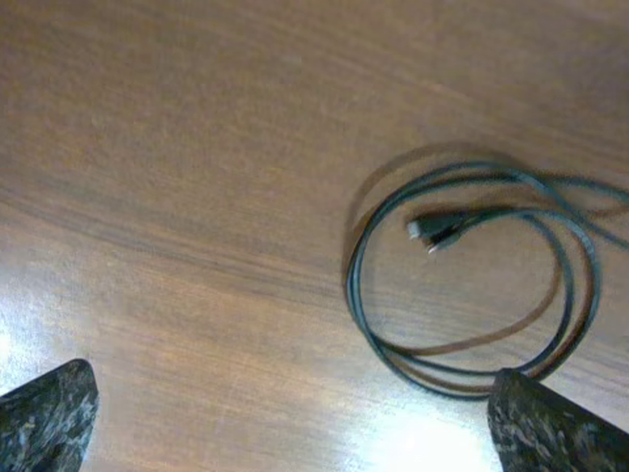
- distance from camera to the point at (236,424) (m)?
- 0.352 metres.
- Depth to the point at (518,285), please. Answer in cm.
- 35.3 centimetres.
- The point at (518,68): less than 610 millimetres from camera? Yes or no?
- Yes.
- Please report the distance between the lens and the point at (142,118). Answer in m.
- 0.309 metres.
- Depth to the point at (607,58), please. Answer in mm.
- 331 millimetres.
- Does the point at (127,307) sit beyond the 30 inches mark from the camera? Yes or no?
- No.
